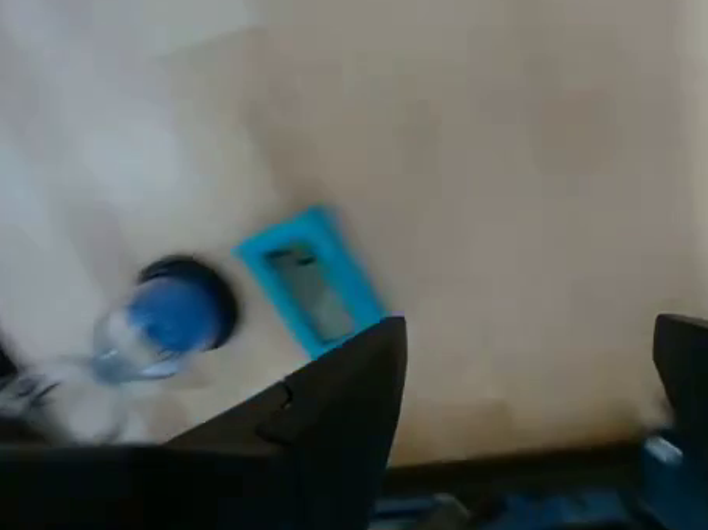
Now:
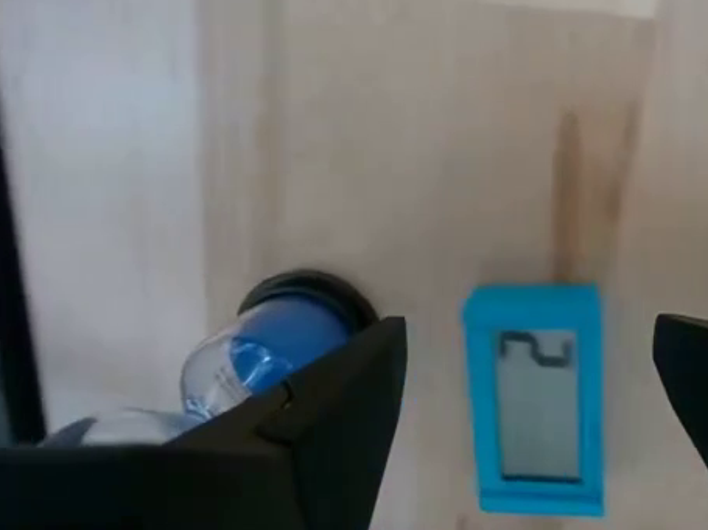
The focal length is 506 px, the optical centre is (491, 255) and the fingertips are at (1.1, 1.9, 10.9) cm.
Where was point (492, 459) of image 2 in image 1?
[307, 332]
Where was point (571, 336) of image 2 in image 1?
[309, 242]
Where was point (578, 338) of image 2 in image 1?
[315, 243]
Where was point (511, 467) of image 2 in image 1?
[323, 335]
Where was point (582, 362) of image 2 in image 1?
[323, 257]
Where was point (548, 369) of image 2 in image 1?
[306, 266]
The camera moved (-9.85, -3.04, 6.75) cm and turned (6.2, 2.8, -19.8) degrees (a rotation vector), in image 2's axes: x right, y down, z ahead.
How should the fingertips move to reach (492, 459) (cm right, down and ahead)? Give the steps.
Match in image 1: (307, 332)
Lens distortion: small
With the camera's turn undone = (307, 332) rotated by (-6.2, -2.8, 19.8) degrees = (250, 316)
Shift in x = 250 - 492 = -242 px
Pixels from centre = 250 - 491 = -241 px
Depth = (focal length * move right - pixels from centre * move ahead) / shift = (506 * (-9.85) - (-241) * 6.75) / (-242) = (-4984.1 - (-1626.75)) / (-242) = -3357.35 / (-242) = 13.9 cm
Right of the camera = (x - centre x) * depth / focal length = (492 - 491) * 13.9 / 506 = 0.0 cm
Down from the camera = (y - centre y) * depth / focal length = (459 - 255) * 13.9 / 506 = 5.6 cm
Offset = (right, down, depth) - fingertips = (0.0, 5.6, 13.9) - (1.1, 1.9, 10.9) = (-1.1, 3.7, 3.0) cm
If I closed now, would that point be between the fingertips? no
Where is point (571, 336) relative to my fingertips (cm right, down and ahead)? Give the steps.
Match in image 1: (309, 242)
Lens distortion: small
With the camera's turn undone = (309, 242) rotated by (-6.2, -2.8, 19.8) degrees = (288, 230)
Shift in x = 288 - 571 = -283 px
Pixels from centre = 288 - 491 = -203 px
Depth = (focal length * move right - pixels from centre * move ahead) / shift = (506 * (-9.85) - (-203) * 6.75) / (-283) = (-4984.1 - (-1370.25)) / (-283) = -3613.85 / (-283) = 12.8 cm
Right of the camera = (x - centre x) * depth / focal length = (571 - 491) * 12.8 / 506 = 2.0 cm
Down from the camera = (y - centre y) * depth / focal length = (336 - 255) * 12.8 / 506 = 2.0 cm
Offset = (right, down, depth) - fingertips = (2.0, 2.0, 12.8) - (1.1, 1.9, 10.9) = (0.9, 0.1, 1.9) cm
If I closed now, would that point be between the fingertips? no
